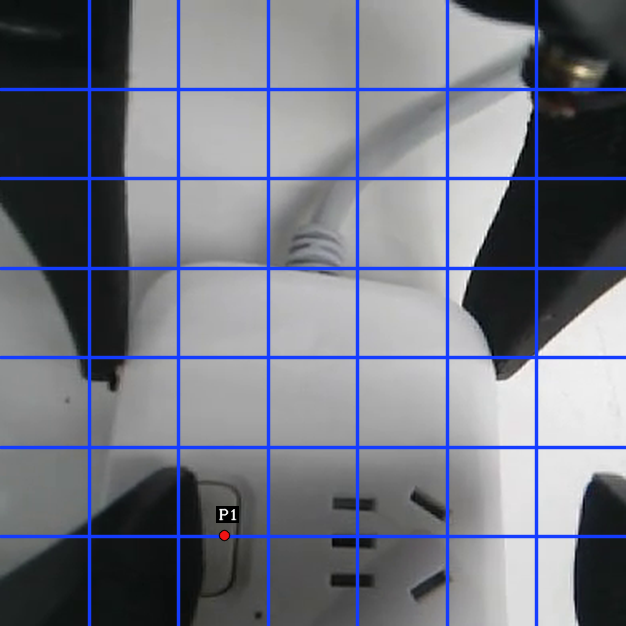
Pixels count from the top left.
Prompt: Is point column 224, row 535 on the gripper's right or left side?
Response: Should be left.

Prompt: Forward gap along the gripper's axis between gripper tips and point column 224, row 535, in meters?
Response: Roughly 0.011 meters ahead of the tips.

